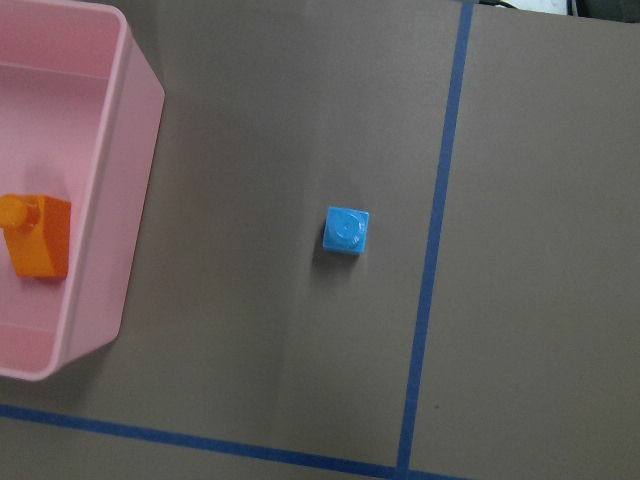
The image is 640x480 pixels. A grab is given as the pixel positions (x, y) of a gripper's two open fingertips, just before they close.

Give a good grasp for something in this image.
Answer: [[311, 226], [379, 236]]

